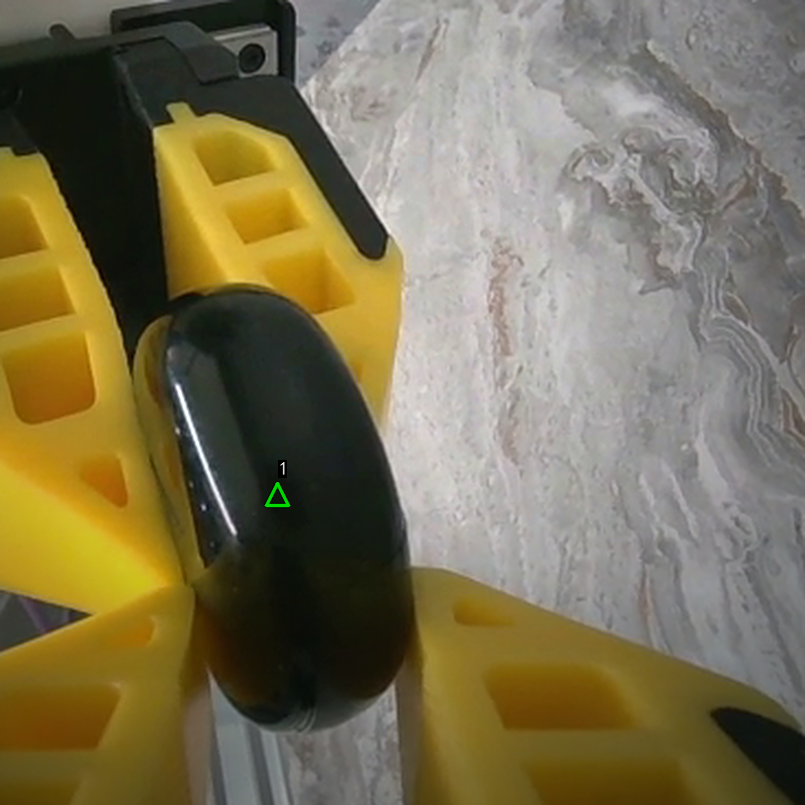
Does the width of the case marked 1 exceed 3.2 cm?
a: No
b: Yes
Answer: a: No
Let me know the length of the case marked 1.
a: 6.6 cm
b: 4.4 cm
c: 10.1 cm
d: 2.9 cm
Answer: b: 4.4 cm
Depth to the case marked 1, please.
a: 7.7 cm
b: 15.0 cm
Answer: a: 7.7 cm
